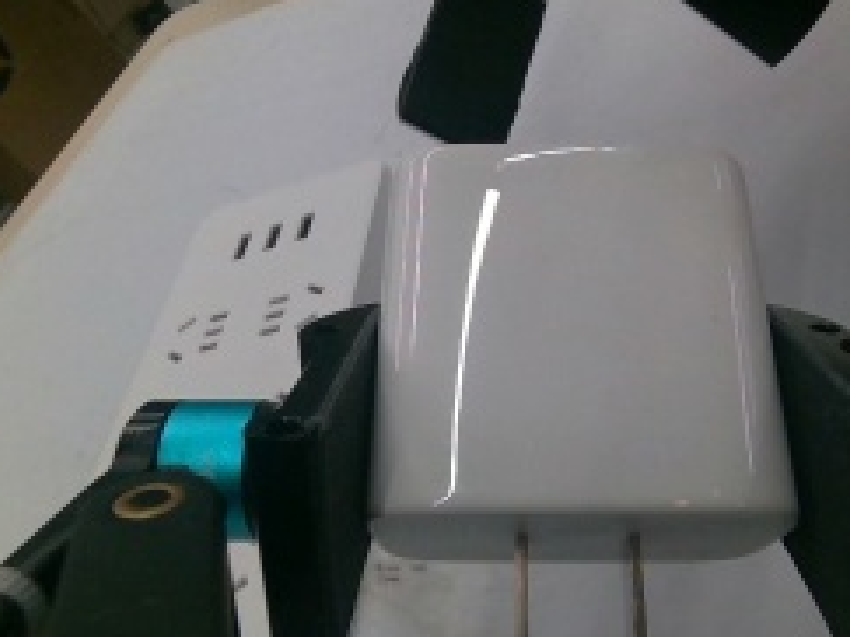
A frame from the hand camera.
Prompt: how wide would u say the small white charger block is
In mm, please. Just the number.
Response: 49

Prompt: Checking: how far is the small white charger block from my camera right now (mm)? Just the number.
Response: 90

